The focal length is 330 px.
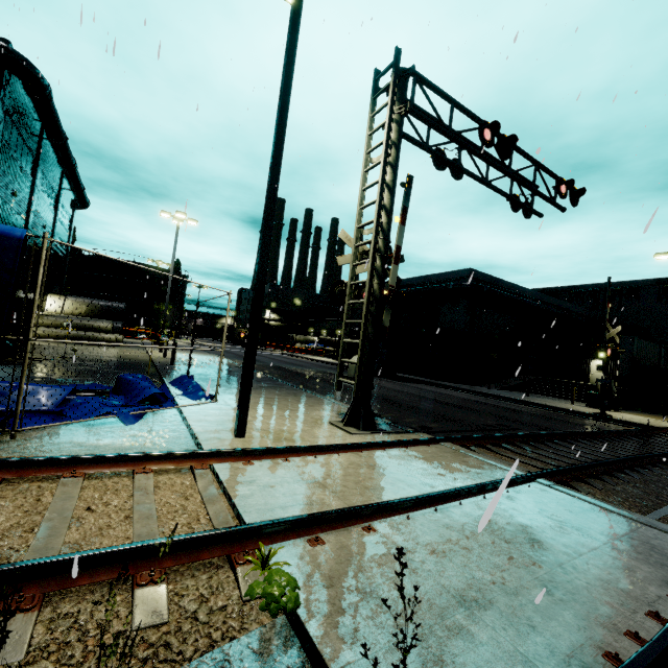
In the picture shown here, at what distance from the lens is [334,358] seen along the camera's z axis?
49.8 metres

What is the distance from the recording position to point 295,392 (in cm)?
1261

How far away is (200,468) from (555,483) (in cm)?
581

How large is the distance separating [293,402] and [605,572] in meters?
8.28

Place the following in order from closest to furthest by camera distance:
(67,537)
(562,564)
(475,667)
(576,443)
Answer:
(475,667) → (67,537) → (562,564) → (576,443)

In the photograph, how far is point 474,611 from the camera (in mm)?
2562

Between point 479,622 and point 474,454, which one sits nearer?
point 479,622

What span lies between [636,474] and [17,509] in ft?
35.9

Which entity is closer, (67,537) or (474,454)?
(67,537)

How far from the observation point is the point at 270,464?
5.04 meters

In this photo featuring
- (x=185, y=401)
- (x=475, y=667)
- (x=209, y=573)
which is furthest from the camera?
(x=185, y=401)

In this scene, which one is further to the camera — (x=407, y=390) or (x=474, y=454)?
(x=407, y=390)

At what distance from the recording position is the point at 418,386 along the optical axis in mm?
25172

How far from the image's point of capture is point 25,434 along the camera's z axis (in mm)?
5426

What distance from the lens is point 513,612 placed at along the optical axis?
8.54 feet

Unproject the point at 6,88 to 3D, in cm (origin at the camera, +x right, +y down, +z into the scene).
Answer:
(-1665, -1251, 1700)

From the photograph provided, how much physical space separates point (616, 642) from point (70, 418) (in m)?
7.44

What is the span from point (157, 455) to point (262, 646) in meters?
2.97

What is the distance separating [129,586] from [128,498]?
4.89 feet

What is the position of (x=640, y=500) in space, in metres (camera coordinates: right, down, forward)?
(5.65, 3.07, 6.16)

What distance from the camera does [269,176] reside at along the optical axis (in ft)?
20.9

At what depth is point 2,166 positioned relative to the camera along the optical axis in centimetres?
1839

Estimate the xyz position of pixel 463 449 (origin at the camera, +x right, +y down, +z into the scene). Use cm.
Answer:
(283, 251, 728)
